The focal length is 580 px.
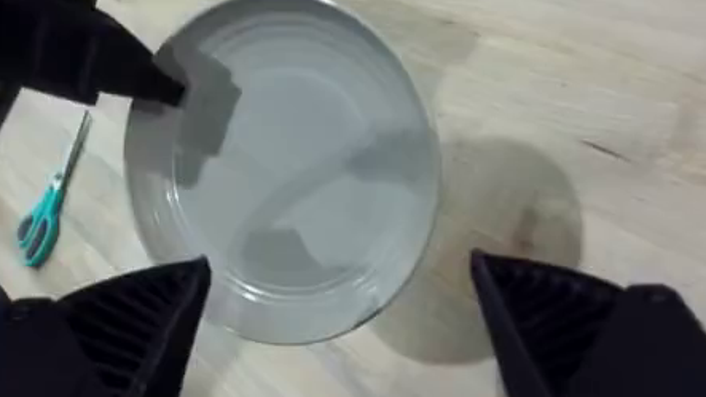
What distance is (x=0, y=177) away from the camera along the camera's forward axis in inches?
33.18

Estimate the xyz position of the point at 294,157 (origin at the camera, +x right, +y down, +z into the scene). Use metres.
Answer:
(-0.031, -0.022, 0.303)

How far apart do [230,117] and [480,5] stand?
277 millimetres

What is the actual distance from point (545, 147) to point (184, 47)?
0.880ft

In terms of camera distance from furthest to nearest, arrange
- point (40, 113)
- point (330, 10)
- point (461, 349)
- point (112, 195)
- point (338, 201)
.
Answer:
point (40, 113) > point (112, 195) > point (461, 349) > point (338, 201) > point (330, 10)

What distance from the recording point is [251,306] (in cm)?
30.7

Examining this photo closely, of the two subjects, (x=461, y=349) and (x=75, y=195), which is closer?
(x=461, y=349)

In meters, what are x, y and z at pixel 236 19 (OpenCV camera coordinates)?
(-0.058, -0.089, 0.290)

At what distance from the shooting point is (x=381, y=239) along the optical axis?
0.935ft

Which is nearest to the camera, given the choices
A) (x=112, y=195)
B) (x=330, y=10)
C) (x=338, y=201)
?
(x=330, y=10)

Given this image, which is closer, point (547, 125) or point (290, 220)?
point (290, 220)

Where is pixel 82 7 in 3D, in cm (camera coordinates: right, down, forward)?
(-11.8, -8.3, 25.1)

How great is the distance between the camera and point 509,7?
480mm

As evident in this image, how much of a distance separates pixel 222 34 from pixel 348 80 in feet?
0.23

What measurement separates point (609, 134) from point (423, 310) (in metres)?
0.18

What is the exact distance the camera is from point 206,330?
559 mm

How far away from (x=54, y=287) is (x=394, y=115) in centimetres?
59.7

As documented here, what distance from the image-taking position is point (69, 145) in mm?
763

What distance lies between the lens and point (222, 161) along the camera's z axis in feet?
1.04

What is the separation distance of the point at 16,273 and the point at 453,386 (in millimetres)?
616

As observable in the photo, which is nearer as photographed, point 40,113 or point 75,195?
point 75,195

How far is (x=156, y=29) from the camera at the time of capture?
2.374 feet

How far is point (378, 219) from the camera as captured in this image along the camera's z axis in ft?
0.94
